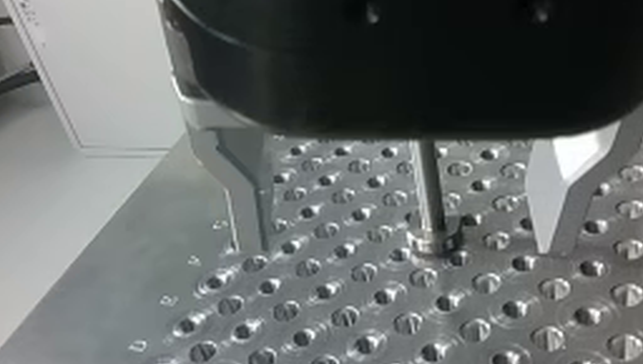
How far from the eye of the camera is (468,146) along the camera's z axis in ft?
0.97

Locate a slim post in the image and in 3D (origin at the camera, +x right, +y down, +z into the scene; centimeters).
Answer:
[428, 189], at (3.4, 0.2, 24.2)

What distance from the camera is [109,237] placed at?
297 millimetres

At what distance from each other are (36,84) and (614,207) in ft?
6.86

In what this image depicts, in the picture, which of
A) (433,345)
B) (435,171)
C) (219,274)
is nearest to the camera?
(433,345)

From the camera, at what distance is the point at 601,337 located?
0.684 ft

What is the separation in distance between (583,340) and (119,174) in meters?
1.61

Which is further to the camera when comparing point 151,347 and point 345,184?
point 345,184

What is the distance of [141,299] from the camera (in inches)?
10.31

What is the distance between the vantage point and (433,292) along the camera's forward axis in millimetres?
237

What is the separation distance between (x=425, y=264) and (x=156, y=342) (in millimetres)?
89

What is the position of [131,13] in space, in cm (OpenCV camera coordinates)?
(-37.4, -33.3, 152.6)

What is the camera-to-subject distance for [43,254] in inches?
60.72

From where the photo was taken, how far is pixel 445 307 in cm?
23.0

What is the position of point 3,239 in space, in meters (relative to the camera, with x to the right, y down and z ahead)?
(-0.661, 0.120, 1.615)

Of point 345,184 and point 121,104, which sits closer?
point 345,184

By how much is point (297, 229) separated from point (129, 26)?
1.37 metres

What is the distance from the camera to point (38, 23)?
5.242 ft
